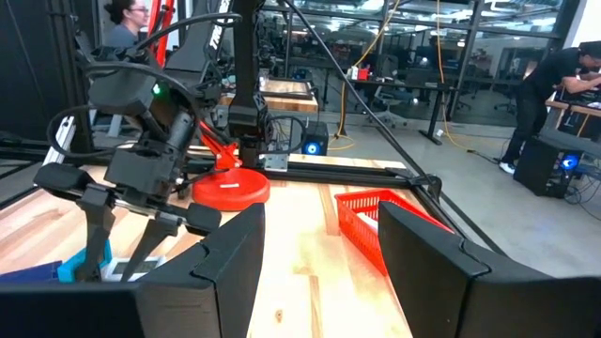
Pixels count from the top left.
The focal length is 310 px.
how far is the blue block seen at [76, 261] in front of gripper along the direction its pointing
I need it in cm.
18.2 centimetres

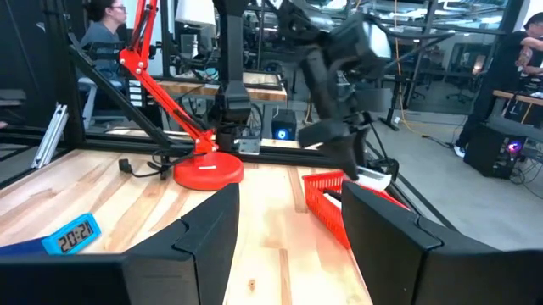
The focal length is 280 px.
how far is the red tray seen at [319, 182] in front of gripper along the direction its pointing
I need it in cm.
36.0 centimetres

